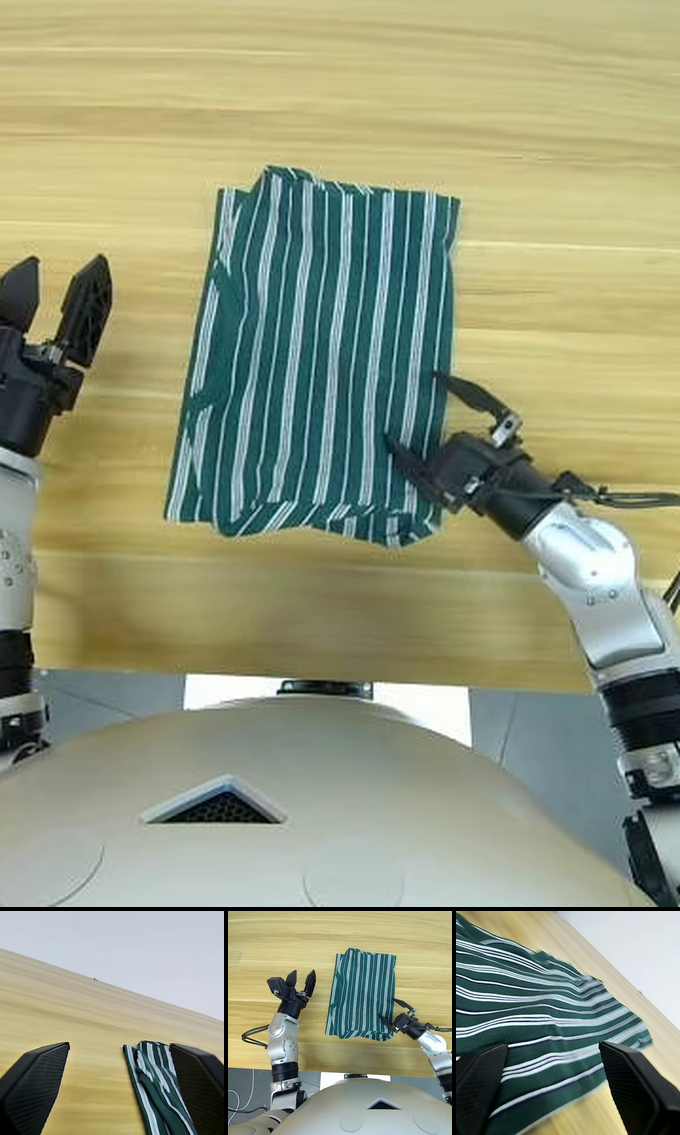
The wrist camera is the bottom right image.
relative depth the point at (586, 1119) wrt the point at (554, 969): -15.9 centimetres
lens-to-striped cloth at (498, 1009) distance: 12.2 centimetres
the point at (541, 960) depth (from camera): 25.7 centimetres
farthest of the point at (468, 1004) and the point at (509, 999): the point at (509, 999)
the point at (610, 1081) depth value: 8.6 centimetres
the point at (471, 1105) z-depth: 5.7 centimetres
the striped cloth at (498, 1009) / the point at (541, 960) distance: 16.9 centimetres
